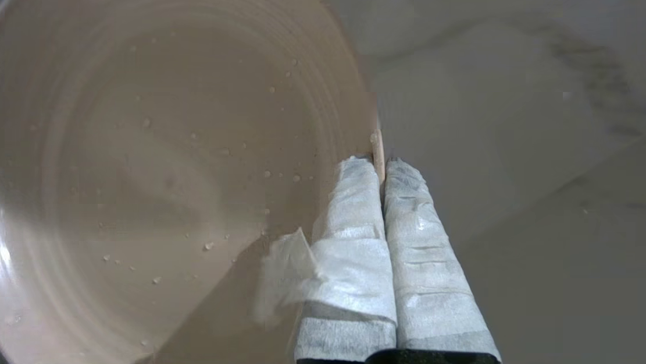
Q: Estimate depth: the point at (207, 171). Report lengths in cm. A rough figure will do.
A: Depth: 18 centimeters.
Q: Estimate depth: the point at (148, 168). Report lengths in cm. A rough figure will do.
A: Depth: 18 centimeters.
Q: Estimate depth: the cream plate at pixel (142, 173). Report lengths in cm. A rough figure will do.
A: Depth: 18 centimeters.
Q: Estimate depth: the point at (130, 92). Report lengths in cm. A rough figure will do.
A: Depth: 17 centimeters.
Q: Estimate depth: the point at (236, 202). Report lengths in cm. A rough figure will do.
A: Depth: 18 centimeters.
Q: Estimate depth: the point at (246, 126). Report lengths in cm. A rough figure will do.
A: Depth: 17 centimeters.
